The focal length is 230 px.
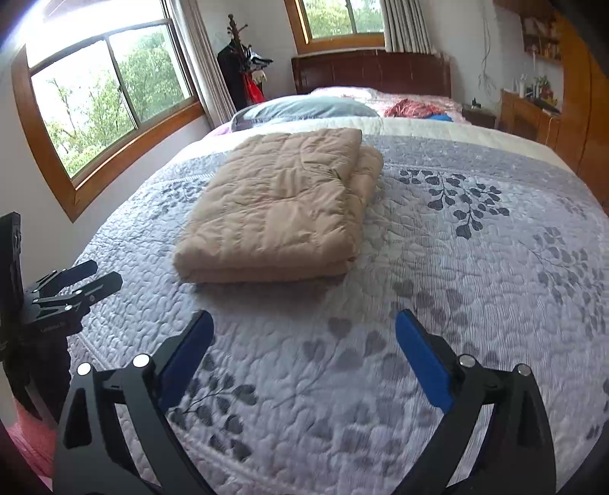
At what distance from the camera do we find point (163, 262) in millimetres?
336

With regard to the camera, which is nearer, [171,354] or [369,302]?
[171,354]

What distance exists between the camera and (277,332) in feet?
0.734

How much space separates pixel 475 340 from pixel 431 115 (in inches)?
60.50

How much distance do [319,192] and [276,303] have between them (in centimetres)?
12.3

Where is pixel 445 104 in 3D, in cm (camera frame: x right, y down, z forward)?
(134.8, -138.8, 160.8)

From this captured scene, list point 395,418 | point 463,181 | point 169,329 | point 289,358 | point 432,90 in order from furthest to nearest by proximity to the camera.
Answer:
point 432,90
point 463,181
point 169,329
point 289,358
point 395,418

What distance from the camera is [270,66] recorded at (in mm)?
2130

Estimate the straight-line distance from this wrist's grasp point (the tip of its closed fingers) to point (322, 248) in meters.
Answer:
0.069

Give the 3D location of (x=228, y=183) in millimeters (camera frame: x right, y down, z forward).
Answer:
(-96, -86, 280)

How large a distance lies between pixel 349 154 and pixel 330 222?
12.4 centimetres

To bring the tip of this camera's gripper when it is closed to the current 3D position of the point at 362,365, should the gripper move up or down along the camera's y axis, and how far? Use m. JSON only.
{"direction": "down", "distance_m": 0.065}

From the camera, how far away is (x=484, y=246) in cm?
23.6

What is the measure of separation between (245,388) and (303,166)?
0.242 meters

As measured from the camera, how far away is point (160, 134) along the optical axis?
134.2 centimetres

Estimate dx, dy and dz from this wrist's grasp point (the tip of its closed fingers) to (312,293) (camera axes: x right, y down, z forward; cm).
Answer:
(0.8, 1.0, 11.7)

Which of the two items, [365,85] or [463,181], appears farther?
[365,85]

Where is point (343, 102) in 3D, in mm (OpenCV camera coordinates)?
(174, -654, 882)

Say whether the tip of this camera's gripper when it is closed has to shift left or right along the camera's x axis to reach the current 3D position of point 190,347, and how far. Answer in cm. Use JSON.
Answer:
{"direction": "left", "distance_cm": 5.1}

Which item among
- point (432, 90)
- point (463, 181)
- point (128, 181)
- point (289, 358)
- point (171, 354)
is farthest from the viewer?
point (432, 90)

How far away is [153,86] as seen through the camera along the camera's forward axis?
1.250 m

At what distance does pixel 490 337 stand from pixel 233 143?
0.778m

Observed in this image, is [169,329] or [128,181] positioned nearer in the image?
[169,329]

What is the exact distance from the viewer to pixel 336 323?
218mm

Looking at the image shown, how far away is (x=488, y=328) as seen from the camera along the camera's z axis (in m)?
0.172

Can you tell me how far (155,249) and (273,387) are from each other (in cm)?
33.0

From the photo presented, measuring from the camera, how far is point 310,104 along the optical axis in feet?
2.990
